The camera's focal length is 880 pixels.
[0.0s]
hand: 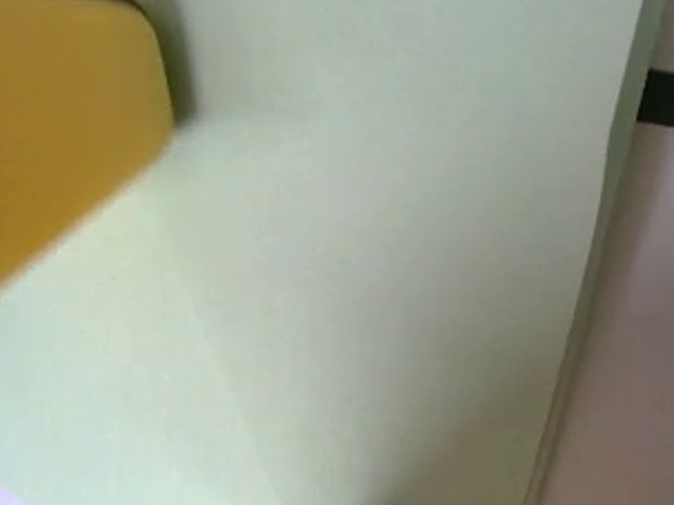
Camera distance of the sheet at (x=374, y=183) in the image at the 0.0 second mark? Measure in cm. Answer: 8.4
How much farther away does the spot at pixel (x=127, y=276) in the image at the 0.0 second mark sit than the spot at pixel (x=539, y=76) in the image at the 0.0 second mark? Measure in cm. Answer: 3.5
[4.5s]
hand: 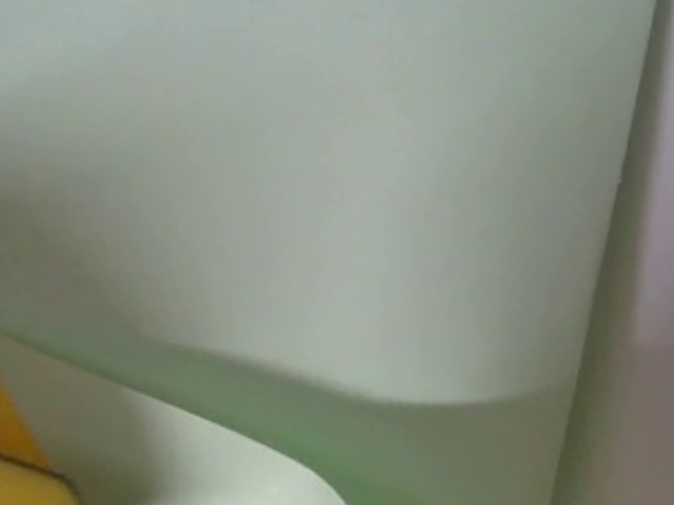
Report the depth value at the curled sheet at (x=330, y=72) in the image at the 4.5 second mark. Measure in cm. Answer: 11.4
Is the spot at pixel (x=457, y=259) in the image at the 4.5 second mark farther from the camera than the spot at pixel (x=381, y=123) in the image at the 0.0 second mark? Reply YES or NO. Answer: YES.
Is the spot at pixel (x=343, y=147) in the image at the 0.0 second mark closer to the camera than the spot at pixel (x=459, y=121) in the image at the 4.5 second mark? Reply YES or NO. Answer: YES.
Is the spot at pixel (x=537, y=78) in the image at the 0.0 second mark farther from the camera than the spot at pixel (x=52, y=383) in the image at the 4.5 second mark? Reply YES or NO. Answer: NO.
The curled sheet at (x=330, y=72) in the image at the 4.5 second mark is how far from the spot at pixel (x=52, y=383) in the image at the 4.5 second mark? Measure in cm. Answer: 6.2
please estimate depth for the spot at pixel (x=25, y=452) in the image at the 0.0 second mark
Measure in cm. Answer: 12.9
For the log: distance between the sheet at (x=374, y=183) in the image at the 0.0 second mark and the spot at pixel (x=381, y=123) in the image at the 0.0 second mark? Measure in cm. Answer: 0.6
